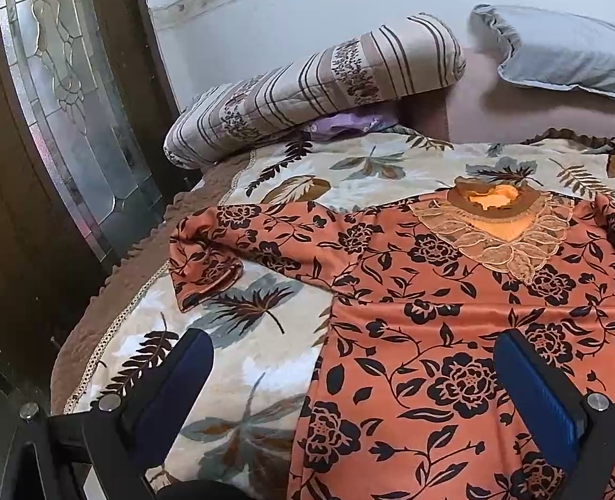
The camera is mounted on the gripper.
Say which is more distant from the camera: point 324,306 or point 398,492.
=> Point 324,306, by depth.
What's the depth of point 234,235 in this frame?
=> About 48.3 cm from the camera.
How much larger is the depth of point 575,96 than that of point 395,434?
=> It's 25.3 cm farther away.
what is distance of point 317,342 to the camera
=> About 36.8 cm.
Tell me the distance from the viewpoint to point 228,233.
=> Estimated at 48.6 cm.
